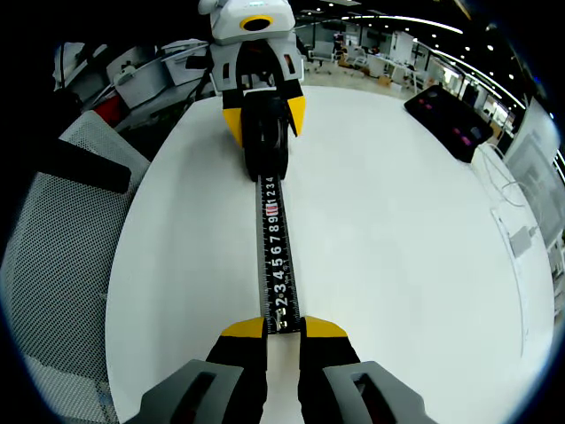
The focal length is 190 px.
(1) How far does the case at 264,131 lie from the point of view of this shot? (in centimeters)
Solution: 18 cm.
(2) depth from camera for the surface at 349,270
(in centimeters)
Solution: 14 cm.
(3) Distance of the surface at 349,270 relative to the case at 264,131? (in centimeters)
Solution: 15 cm.
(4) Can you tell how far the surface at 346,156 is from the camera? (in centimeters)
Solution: 22 cm.
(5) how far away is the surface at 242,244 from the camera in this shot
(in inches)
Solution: 6 in.
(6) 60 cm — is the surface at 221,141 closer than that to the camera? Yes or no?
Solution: Yes.
